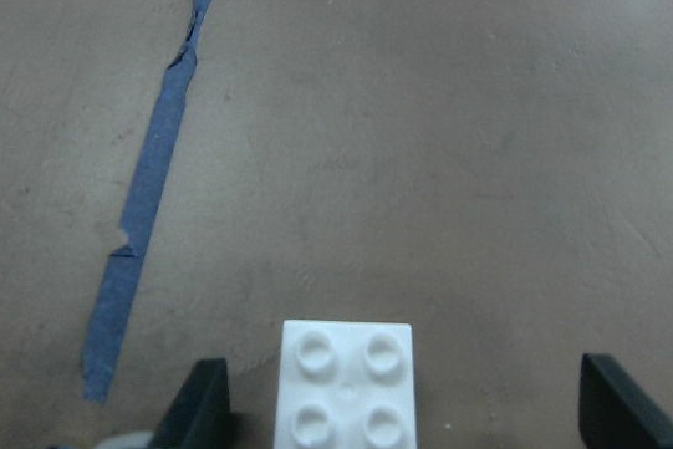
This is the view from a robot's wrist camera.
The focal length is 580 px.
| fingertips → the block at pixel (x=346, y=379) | 0.030 m |
